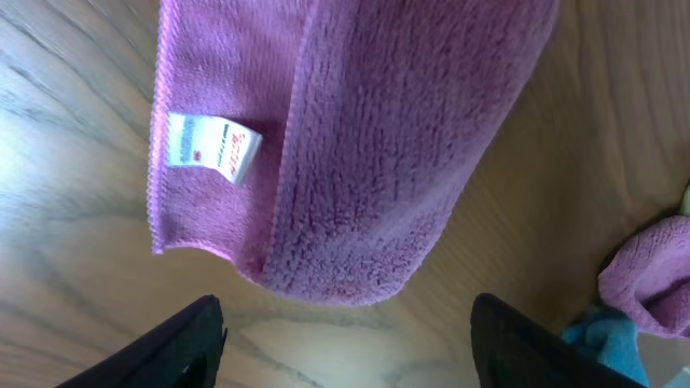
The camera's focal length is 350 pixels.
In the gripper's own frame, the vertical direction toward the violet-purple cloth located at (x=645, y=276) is down.
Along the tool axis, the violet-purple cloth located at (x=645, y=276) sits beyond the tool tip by 0.180 m.
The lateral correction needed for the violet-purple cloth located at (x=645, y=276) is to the right.
